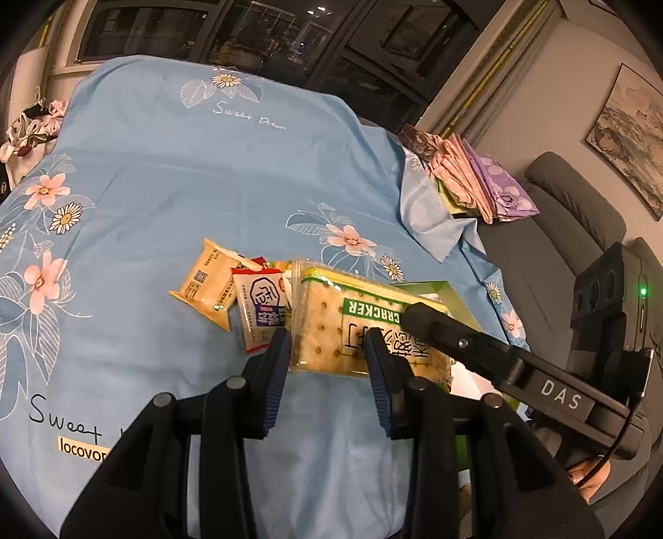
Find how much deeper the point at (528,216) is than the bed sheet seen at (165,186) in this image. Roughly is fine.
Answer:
40 centimetres
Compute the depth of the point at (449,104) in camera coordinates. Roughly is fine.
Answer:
110 centimetres
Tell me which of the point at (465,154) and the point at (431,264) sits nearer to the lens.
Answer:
The point at (431,264)
